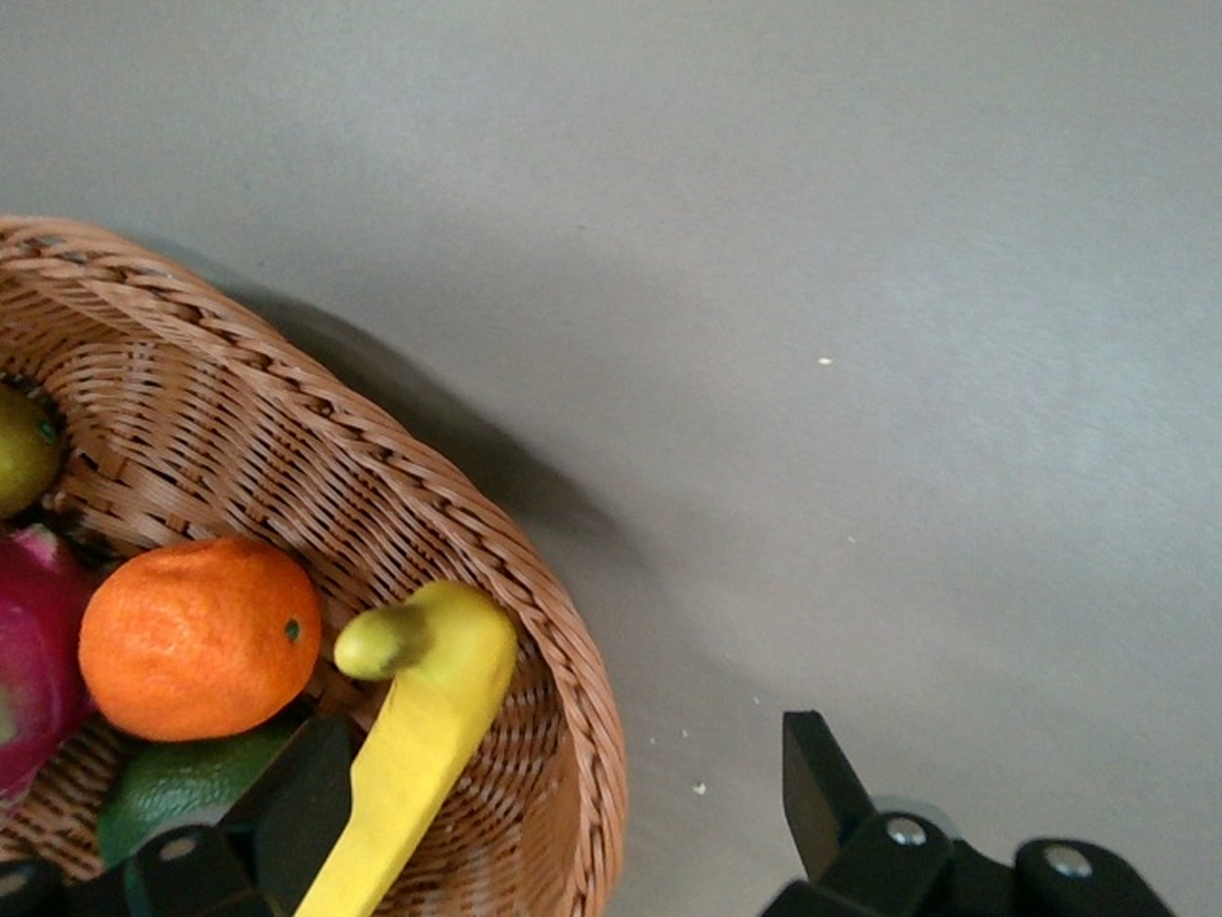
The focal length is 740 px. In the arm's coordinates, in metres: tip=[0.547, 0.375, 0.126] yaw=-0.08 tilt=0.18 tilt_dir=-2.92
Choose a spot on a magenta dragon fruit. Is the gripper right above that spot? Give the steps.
Magenta dragon fruit: at (48, 587)
Going straight down, the gripper lands at: (641, 560)
Gap right in the picture ≈ -0.203 m
Gap up in the picture ≈ 0.001 m
Picture right, in the arm's axes = (cos(yaw), sin(yaw)) = (cos(-0.08), sin(-0.08)) = (0.997, -0.080)
Picture up, in the arm's axes = (-sin(yaw), cos(yaw)) = (0.080, 0.997)
Move = gap right × picture right + gap up × picture up = -0.203 × (0.997, -0.080) + 0.001 × (0.080, 0.997) = (-0.202, 0.017) m
Target = tip + move = (0.547, 0.375) + (-0.202, 0.017) = (0.345, 0.392) m
Length of the move = √((-0.202)² + 0.017²) = 0.203 m
Lined up (within 0.02 m)? 0.203 ≥ 0.02, so no
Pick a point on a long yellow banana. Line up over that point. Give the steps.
Long yellow banana: at (447, 644)
Going straight down, the gripper lands at: (641, 560)
Gap right in the picture ≈ -0.044 m
Gap up in the picture ≈ -0.001 m
Picture right, in the arm's axes = (cos(yaw), sin(yaw)) = (cos(-0.08), sin(-0.08)) = (0.997, -0.080)
Picture up, in the arm's axes = (-sin(yaw), cos(yaw)) = (0.080, 0.997)
Move = gap right × picture right + gap up × picture up = -0.044 × (0.997, -0.080) + (-0.001) × (0.080, 0.997) = (-0.044, 0.003) m
Target = tip + move = (0.547, 0.375) + (-0.044, 0.003) = (0.503, 0.378) m
Length of the move = √((-0.044)² + 0.003²) = 0.044 m
Lined up to begin with (within 0.02 m)? 0.044 ≥ 0.02, so no
